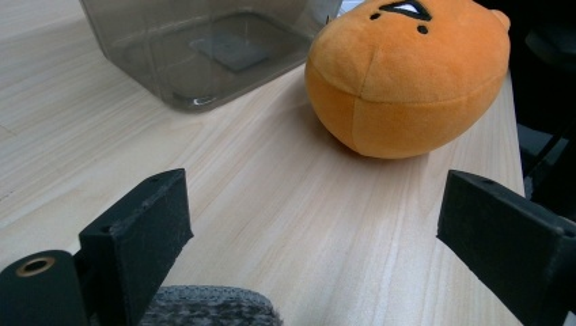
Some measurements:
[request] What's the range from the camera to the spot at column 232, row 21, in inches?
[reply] 7.4
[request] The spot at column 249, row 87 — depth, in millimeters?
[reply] 247
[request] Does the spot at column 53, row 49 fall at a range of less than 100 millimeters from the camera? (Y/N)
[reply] N.
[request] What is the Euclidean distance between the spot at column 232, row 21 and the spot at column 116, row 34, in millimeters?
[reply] 92
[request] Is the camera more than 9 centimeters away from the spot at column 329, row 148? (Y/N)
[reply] Y.
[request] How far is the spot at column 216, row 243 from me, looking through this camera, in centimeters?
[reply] 15.8
